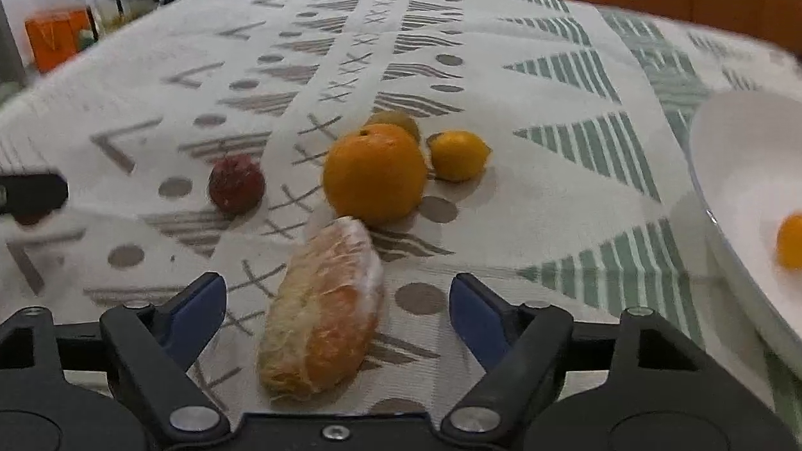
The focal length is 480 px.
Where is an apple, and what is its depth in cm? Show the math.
Location: (236, 182)
Endpoints: (226, 155), (245, 213)
Apparent size = sqrt((245 - 226)**2 + (213 - 155)**2) = 61 px
Physical size ~ 2.8 cm
Depth = focal length * physical size / apparent size = 480 * 2.8 / 61 = 22.0 cm
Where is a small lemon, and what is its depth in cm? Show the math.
Location: (459, 155)
Endpoints: (456, 130), (465, 182)
Apparent size = sqrt((465 - 456)**2 + (182 - 130)**2) = 53 px
Physical size ~ 2.4 cm
Depth = focal length * physical size / apparent size = 480 * 2.4 / 53 = 21.7 cm
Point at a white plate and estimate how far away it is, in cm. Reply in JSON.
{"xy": [740, 192], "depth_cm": 17.1}
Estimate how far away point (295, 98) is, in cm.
27.7
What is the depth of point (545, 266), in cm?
17.0
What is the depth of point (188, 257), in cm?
19.3
